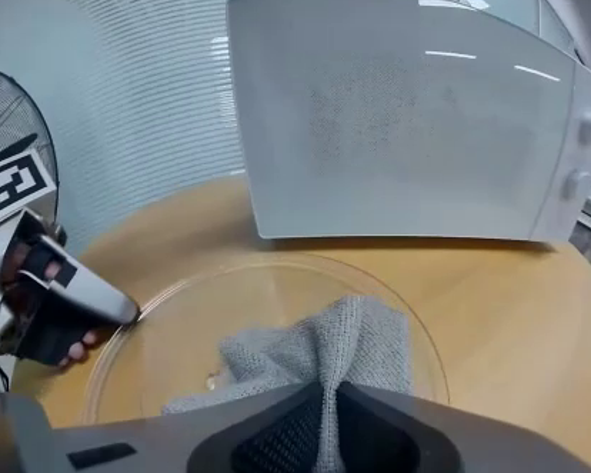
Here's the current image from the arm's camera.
the spot at pixel [173, 122]-the spot at pixel [307, 163] closer to camera = spot at pixel [307, 163]
direct distance the spot at pixel [451, 106]–the spot at pixel [373, 182] (cm) = 10.5
closer one (the spot at pixel [173, 142], the spot at pixel [373, 182]) = spot at pixel [373, 182]
est. distance the spot at pixel [173, 122] to the spot at pixel [173, 142] (cm) = 7.1
measured depth of the spot at pixel [433, 152] (cm) = 18.2
the spot at pixel [451, 106] camera depth (cm) = 15.9
